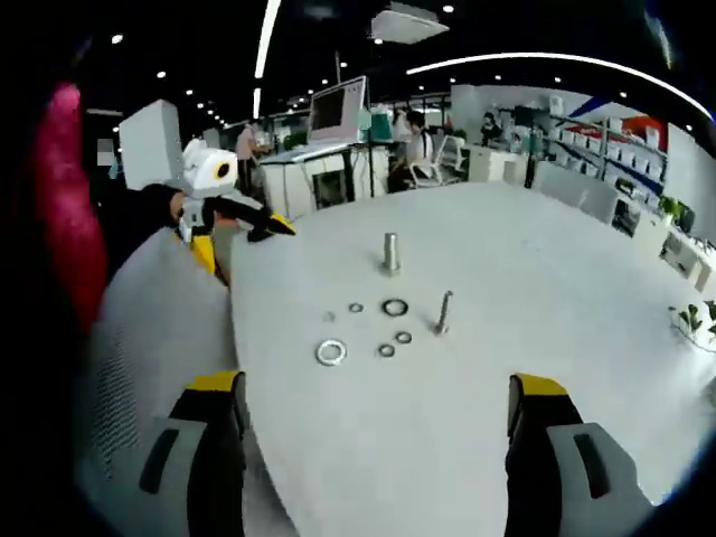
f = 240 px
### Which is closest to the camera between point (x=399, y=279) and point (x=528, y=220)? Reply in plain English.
Point (x=399, y=279) sits closer.

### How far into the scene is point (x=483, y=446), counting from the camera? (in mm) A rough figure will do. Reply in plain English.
It's 153 millimetres away.

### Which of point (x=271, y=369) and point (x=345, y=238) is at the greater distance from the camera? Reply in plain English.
Point (x=345, y=238) is farther.

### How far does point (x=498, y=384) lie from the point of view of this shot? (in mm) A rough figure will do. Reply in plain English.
It's about 197 millimetres away.

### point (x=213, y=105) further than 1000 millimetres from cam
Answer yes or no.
Yes.

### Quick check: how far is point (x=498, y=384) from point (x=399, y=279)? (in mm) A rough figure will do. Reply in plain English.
They're about 183 millimetres apart.

